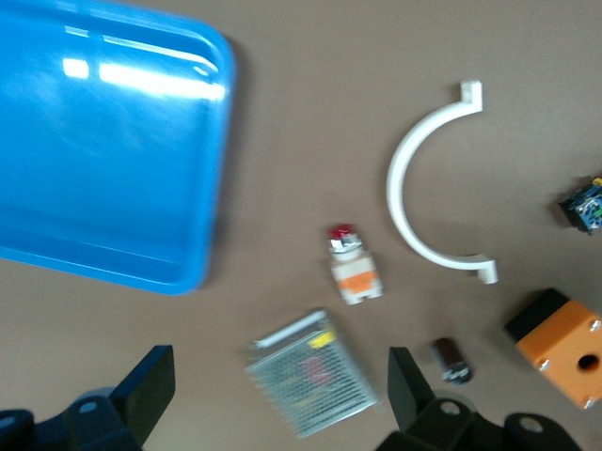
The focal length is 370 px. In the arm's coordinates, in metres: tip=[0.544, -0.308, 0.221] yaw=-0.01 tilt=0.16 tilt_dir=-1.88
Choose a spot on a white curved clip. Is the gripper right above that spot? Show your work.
White curved clip: at (471, 103)
Spot straight below the gripper: (303, 237)
Error right in the picture ≈ 0.154 m
Error up in the picture ≈ 0.129 m
Picture right, in the arm's axes = (cos(yaw), sin(yaw)) = (cos(-0.01), sin(-0.01)) = (1.000, -0.010)
Picture up, in the arm's axes = (-sin(yaw), cos(yaw)) = (0.010, 1.000)
Move = error right × picture right + error up × picture up = 0.154 × (1.000, -0.010) + 0.129 × (0.010, 1.000) = (0.155, 0.127) m
Goal = tip + move = (0.544, -0.308) + (0.155, 0.127) = (0.699, -0.181) m
Distance to move = √(0.155² + 0.127²) = 0.200 m
Lined up (within 0.02 m)? 0.200 ≥ 0.02, so no
